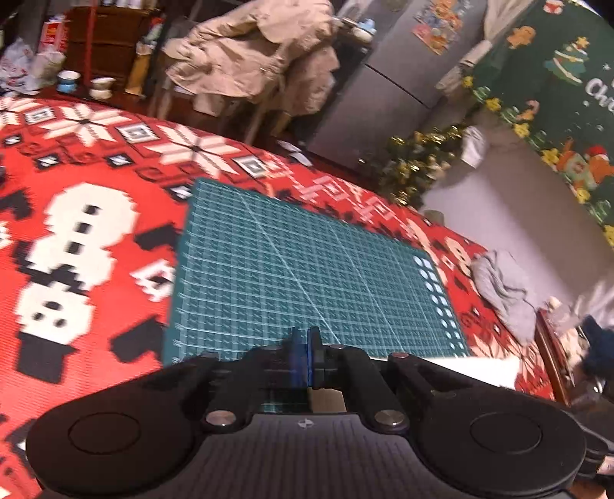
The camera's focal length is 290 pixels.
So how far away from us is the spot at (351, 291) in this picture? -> 23.7 centimetres
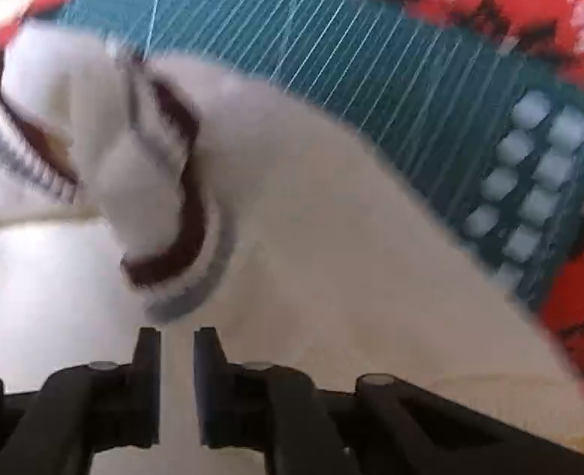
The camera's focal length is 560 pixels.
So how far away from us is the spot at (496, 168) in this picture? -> 22.0 centimetres
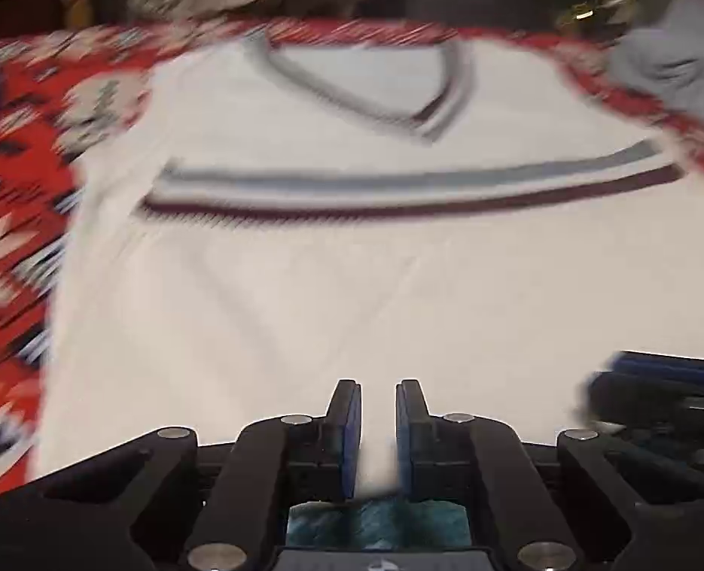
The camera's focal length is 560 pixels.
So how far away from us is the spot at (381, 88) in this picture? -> 40.5 centimetres
